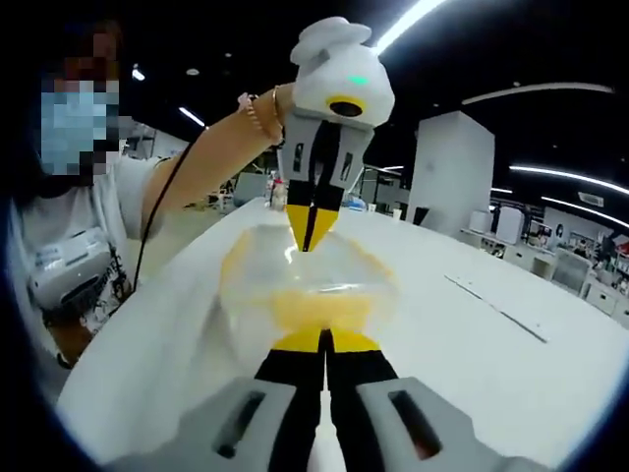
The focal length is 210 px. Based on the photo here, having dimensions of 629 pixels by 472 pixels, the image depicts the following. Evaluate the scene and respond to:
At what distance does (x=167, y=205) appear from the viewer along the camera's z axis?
244 mm

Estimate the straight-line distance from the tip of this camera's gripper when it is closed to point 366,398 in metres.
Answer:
0.081

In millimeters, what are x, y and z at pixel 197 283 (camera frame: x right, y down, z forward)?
(-177, 60, 239)

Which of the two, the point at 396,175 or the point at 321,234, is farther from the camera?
the point at 396,175

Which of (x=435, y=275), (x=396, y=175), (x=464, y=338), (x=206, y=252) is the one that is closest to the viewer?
(x=464, y=338)

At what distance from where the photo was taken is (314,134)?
0.513 ft

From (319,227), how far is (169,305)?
0.635 feet

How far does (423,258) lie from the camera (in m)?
0.552

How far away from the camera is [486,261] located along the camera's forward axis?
64.1 cm

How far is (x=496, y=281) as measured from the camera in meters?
0.417

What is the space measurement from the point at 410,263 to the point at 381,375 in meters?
0.462

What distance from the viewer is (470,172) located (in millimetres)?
2539

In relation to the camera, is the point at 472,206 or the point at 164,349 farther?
the point at 472,206

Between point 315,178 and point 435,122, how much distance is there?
148.88 inches

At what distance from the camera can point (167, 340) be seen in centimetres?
13.0

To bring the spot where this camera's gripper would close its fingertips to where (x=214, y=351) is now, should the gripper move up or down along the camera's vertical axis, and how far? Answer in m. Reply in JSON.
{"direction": "down", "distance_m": 0.041}

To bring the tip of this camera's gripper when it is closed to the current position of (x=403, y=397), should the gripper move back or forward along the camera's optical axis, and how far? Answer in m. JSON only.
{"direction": "back", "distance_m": 0.080}

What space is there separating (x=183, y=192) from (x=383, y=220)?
122.5cm

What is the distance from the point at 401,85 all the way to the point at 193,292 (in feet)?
11.118

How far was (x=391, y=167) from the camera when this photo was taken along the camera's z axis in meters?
4.623

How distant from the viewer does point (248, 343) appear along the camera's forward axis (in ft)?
0.534

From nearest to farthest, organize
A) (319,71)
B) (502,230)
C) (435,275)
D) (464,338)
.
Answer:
(319,71) < (464,338) < (435,275) < (502,230)

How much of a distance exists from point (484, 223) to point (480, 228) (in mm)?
87

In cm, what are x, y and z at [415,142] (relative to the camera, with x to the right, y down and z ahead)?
(187.2, -205.9, 375.4)

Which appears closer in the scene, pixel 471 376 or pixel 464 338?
pixel 471 376

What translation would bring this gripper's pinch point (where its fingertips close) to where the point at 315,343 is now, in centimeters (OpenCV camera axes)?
(-1.6, -0.6, -3.8)

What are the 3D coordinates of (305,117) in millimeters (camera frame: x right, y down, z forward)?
(-18, -101, 151)
